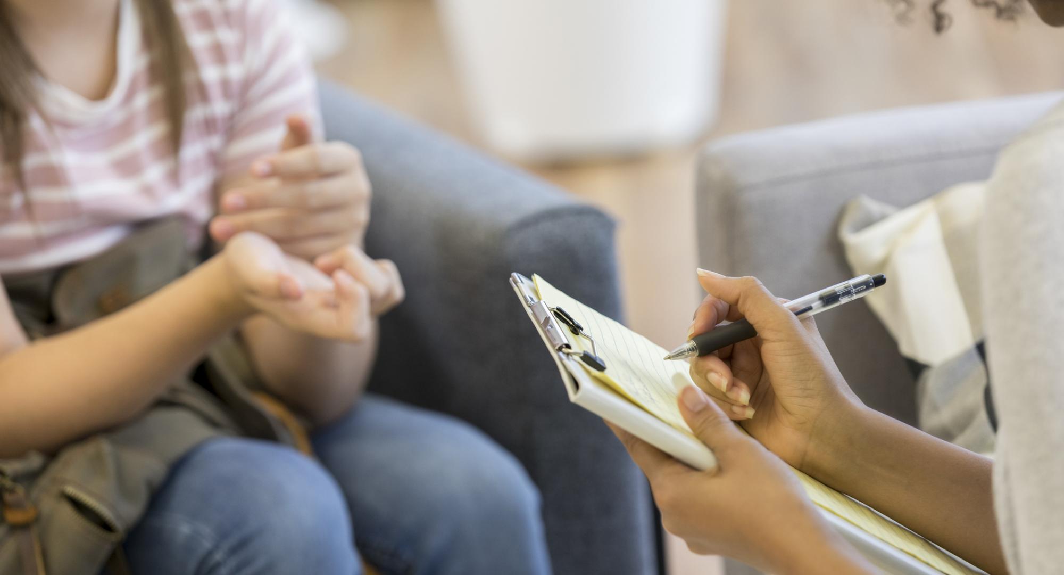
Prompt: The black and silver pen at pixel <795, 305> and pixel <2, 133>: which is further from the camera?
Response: Pixel <2, 133>.

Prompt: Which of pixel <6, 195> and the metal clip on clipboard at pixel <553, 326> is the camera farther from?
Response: Pixel <6, 195>.

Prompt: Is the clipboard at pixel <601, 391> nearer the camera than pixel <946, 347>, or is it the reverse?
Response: The clipboard at pixel <601, 391>.

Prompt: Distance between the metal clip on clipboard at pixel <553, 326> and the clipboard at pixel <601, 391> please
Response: 73 millimetres.

